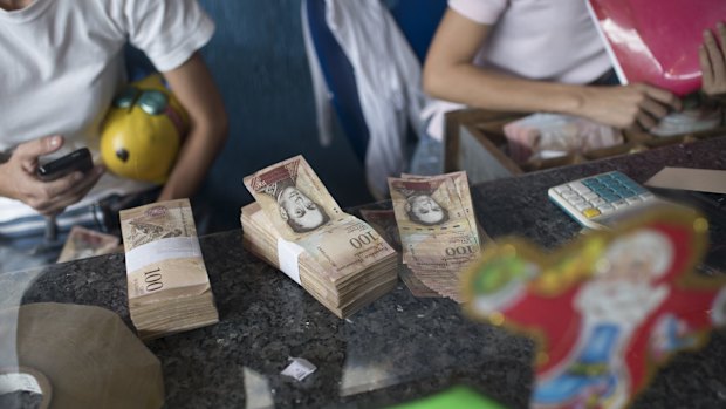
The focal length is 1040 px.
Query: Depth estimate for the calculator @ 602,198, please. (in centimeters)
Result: 105.0 centimeters
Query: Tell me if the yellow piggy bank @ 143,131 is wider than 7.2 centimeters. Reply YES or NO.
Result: YES
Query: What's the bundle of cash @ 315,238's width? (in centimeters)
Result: 7.8 centimeters
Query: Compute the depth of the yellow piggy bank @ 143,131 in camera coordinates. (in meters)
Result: 1.322 meters
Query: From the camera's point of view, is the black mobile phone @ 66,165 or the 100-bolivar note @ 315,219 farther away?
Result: the black mobile phone
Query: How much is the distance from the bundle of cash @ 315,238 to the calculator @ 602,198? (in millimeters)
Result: 303 millimeters
